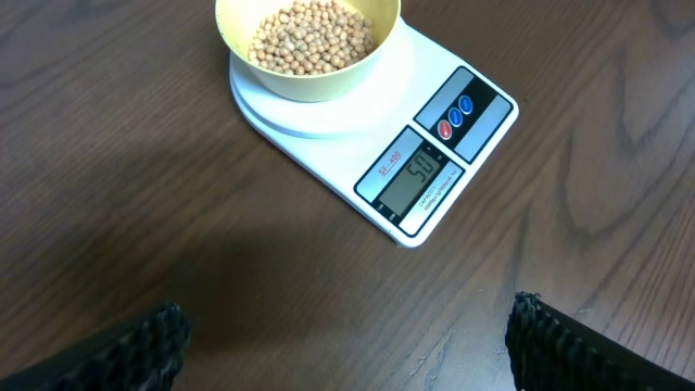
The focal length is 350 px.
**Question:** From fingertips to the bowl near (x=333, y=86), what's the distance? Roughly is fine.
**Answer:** approximately 17 centimeters

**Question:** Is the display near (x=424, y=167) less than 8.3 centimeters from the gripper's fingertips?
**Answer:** no

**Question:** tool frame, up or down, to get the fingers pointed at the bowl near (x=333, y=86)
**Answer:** up

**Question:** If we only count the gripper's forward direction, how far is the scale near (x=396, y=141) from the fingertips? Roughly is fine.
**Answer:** approximately 18 centimeters

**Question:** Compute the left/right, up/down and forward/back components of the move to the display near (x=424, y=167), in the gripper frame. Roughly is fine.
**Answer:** right: 5 centimeters, down: 2 centimeters, forward: 17 centimeters

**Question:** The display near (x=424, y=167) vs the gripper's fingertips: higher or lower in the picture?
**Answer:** higher

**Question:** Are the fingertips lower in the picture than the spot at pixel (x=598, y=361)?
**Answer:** no

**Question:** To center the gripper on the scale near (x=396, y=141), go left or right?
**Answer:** right

